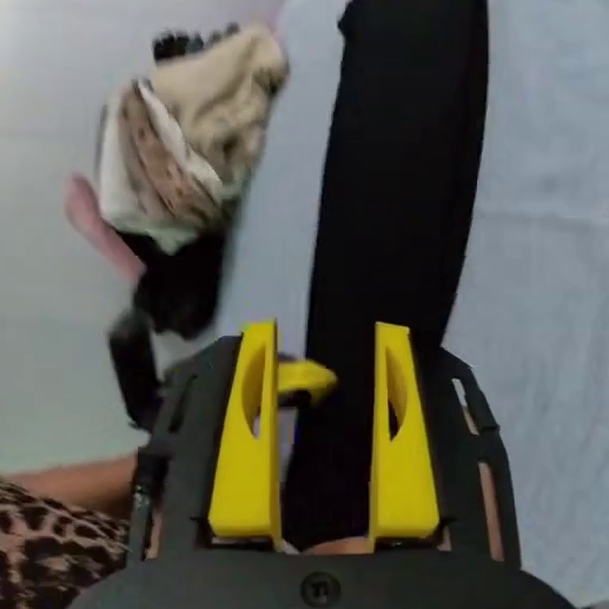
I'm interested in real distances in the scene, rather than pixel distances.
Straight-line distance, the point at (560, 447) to the point at (100, 409): 52 in.
Measured from the camera, the point at (231, 128) is 25 in away.
Seen from the camera, the point at (364, 390) lies at a depth of 12 in.
The actual distance between the point at (59, 147) and the point at (73, 388) is close to 33 in.
Looking at the point at (560, 447) and the point at (100, 409), the camera sits closer to the point at (560, 447).
Of the point at (577, 395) and the point at (59, 147), the one in front from the camera's view is the point at (577, 395).
